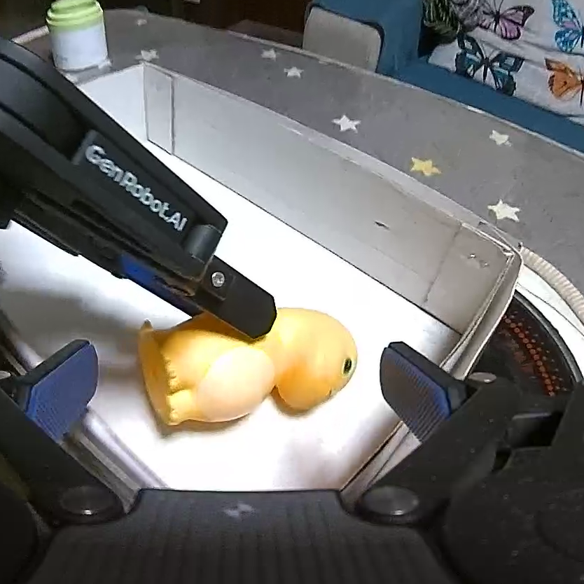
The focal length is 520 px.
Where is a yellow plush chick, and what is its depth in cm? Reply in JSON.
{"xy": [201, 367], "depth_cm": 18.8}
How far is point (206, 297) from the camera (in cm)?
18.3
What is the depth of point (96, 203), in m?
0.120
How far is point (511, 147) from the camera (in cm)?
42.1
